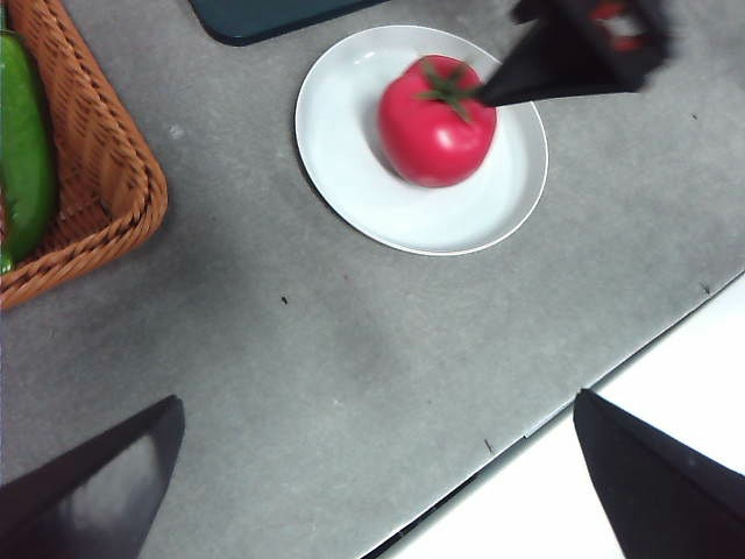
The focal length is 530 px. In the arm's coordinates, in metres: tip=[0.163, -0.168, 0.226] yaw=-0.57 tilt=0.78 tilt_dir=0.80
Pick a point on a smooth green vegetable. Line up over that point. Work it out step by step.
Smooth green vegetable: at (23, 146)
Going straight down, the gripper lands at: (316, 469)
Gap right in the image ≈ -0.175 m
Gap up in the image ≈ 0.167 m
Image right, in the arm's axes = (cos(yaw), sin(yaw)) = (cos(-0.57), sin(-0.57)) = (0.842, -0.540)
Image up, in the arm's axes = (-sin(yaw), cos(yaw)) = (0.540, 0.842)
Move = gap right * image right + gap up * image up = -0.175 * (0.842, -0.540) + 0.167 * (0.540, 0.842) = (-0.057, 0.235) m
Goal = tip + move = (0.163, -0.168) + (-0.057, 0.235) = (0.106, 0.067) m
Distance to move = sqrt((-0.057)^2 + 0.235^2) = 0.242 m
Lined up already (within 0.02 m)? 0.242 >= 0.02, so no
